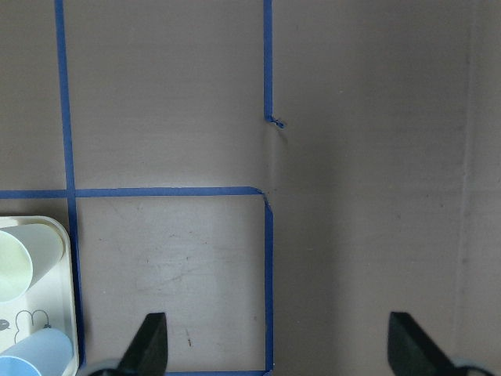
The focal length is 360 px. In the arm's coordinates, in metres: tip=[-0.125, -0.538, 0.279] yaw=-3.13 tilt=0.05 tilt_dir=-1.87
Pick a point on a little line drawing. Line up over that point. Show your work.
Little line drawing: pixel (27, 320)
Where the gripper would land: (261, 220)
Error right in the picture ≈ -0.302 m
Error up in the picture ≈ -0.124 m
Picture right, in the arm's axes = (cos(yaw), sin(yaw)) = (cos(-3.13), sin(-3.13)) = (-1.000, -0.012)
Picture up, in the arm's axes = (-sin(yaw), cos(yaw)) = (0.012, -1.000)
Move = error right × picture right + error up × picture up = -0.302 × (-1.000, -0.012) + (-0.124) × (0.012, -1.000) = (0.301, 0.128) m
New position = tip + move = (-0.125, -0.538) + (0.301, 0.128) = (0.176, -0.410) m
Length of the move = √(0.301² + 0.128²) = 0.327 m
Lined up before moving (within 0.02 m)? 0.327 ≥ 0.02, so no
